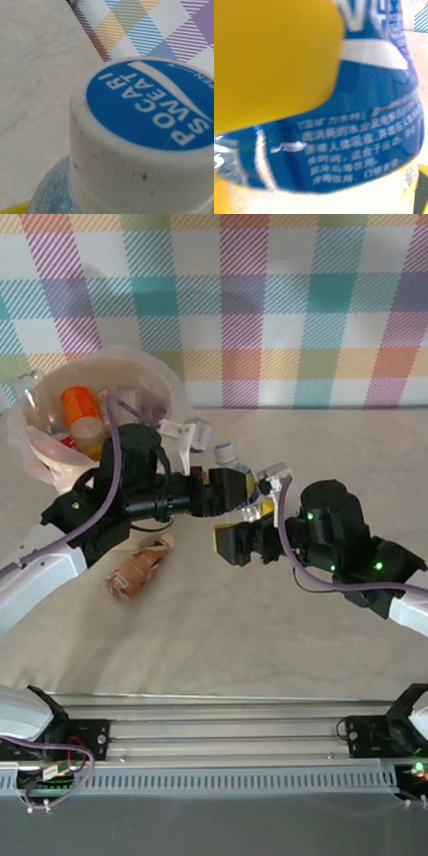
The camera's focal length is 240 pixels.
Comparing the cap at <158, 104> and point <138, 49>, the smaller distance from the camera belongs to the cap at <158, 104>.
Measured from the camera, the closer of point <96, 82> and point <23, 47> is point <96, 82>.
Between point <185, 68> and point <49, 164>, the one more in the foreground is point <185, 68>.
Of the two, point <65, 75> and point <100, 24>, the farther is point <100, 24>.
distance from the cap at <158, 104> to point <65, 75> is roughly 55.1 cm
